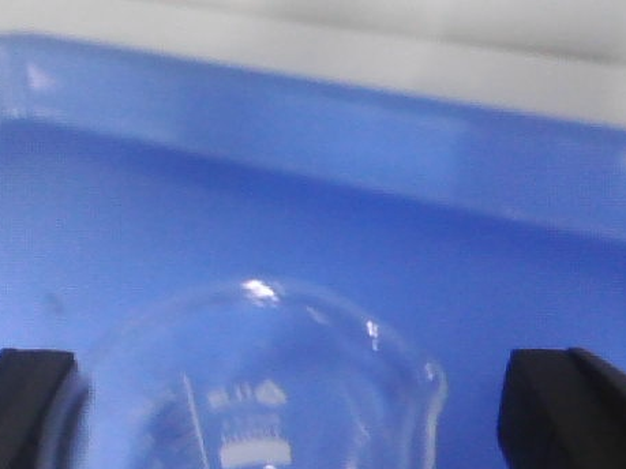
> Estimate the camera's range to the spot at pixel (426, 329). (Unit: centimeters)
22.3
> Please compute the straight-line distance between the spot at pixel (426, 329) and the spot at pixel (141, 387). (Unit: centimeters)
9.2
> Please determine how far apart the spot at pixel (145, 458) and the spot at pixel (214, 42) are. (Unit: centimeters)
25.3
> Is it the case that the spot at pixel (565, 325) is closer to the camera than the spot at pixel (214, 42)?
Yes
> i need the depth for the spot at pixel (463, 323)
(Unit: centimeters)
22.4
